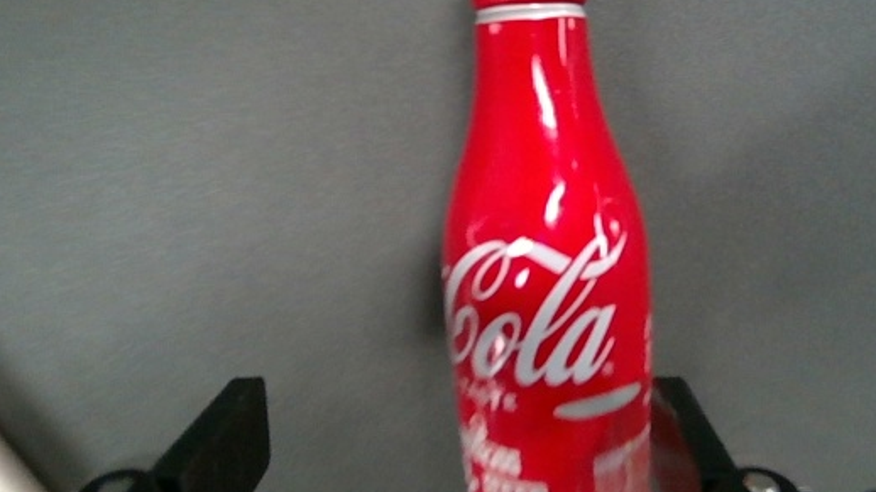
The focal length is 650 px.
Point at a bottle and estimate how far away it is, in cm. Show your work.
Pixel: (545, 267)
Endpoints: (444, 251), (645, 244)
Span in pixels = √((645 - 444)² + (251 - 244)²) = 201 px
Real span ≈ 4.6 cm
Depth = focal length · real span / span in pixels = 650 · 4.6 / 201 = 14.9 cm
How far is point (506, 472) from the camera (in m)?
0.146
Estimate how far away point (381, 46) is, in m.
0.181
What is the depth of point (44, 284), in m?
0.184
